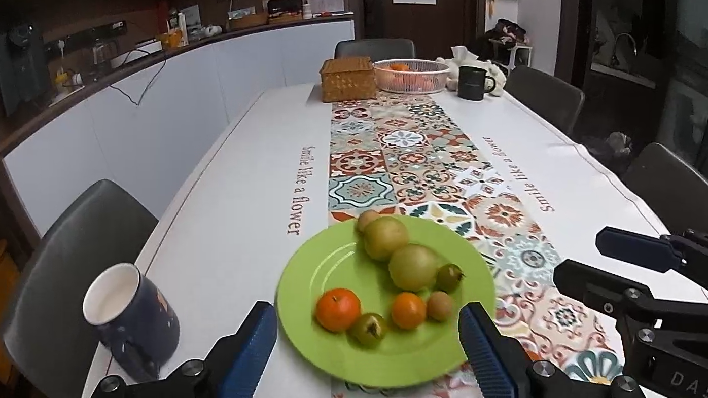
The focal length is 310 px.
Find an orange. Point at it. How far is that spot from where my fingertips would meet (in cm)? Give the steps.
Where the fingertips would meet: at (367, 307), depth ≈ 13.1 cm
Orange: at (339, 310), depth ≈ 26.7 cm
Forward = object depth − fingertip depth = 26.7 − 13.1 = 13.6 cm
Right of the fingertips ≈ -2.5 cm
Down from the fingertips ≈ 4.0 cm
Straight-line distance = √(forward² + right² + down²) = √(13.6² + (-2.5)² + 4.0²) = 14.4 cm
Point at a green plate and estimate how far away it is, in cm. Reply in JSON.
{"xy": [333, 260], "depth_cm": 35.0}
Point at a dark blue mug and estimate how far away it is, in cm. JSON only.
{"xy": [136, 321], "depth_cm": 21.4}
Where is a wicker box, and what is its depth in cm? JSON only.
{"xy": [347, 79], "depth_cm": 82.1}
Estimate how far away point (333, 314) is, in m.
0.27
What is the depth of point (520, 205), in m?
0.44
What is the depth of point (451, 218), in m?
0.42
